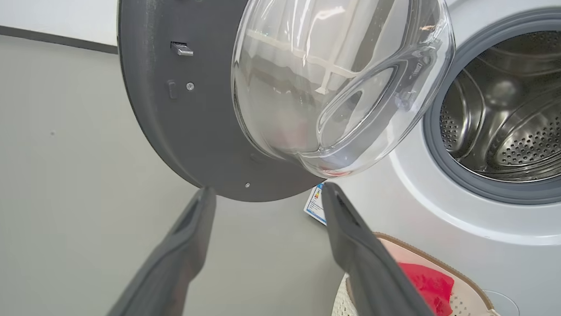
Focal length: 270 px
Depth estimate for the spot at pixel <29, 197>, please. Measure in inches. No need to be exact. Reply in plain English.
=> From where the picture was taken, the spot at pixel <29, 197> is about 22 in away.
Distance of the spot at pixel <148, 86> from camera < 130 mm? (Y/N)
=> N.
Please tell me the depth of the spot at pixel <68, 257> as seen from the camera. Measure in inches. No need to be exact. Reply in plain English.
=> The camera is separated from the spot at pixel <68, 257> by 19 in.
